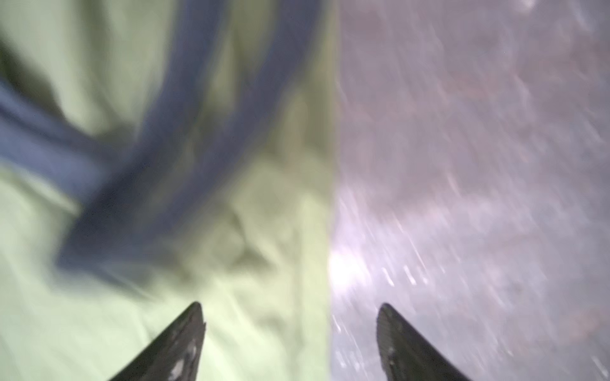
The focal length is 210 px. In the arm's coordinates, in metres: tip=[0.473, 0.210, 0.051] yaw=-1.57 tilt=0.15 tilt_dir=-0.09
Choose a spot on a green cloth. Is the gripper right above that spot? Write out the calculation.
Green cloth: at (83, 53)
Going straight down, the gripper lands at: (289, 264)
Gap right in the picture: about -0.083 m
Gap up in the picture: about 0.099 m
Picture right, in the arm's axes = (cos(yaw), sin(yaw)) = (cos(-1.57), sin(-1.57)) = (0.001, -1.000)
Picture up, in the arm's axes = (-sin(yaw), cos(yaw)) = (1.000, 0.001)
Move = gap right * picture right + gap up * picture up = -0.083 * (0.001, -1.000) + 0.099 * (1.000, 0.001) = (0.099, 0.083) m
Goal = tip + move = (0.473, 0.210) + (0.099, 0.083) = (0.572, 0.293) m
Distance to move = sqrt(0.099^2 + 0.083^2) = 0.129 m
Lined up (within 0.02 m)? 0.129 >= 0.02, so no
